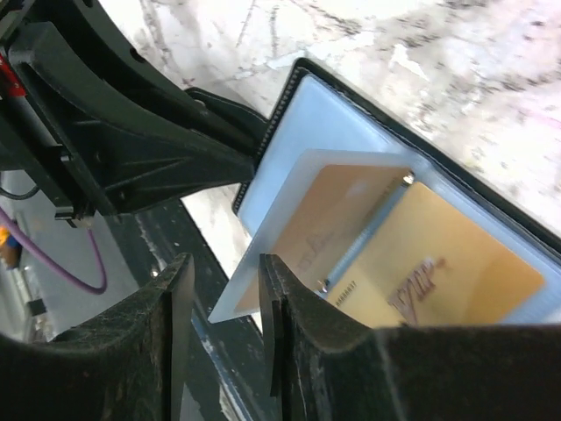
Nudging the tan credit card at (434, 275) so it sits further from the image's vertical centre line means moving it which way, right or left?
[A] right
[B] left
A
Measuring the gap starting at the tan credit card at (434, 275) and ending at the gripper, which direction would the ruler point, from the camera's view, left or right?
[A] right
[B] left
B
